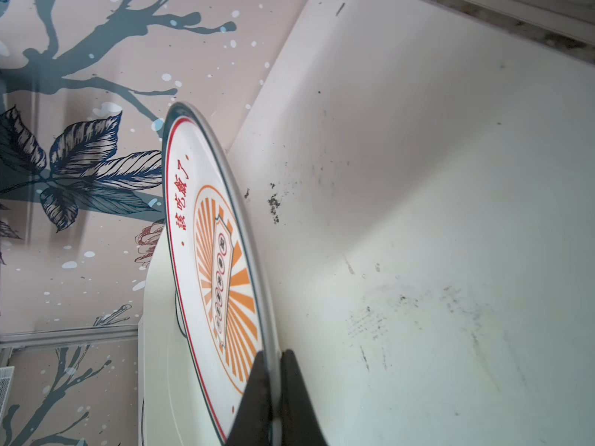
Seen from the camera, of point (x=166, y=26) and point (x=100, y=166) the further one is point (x=100, y=166).
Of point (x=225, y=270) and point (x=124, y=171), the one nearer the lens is point (x=225, y=270).
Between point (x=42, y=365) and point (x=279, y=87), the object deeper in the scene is point (x=42, y=365).
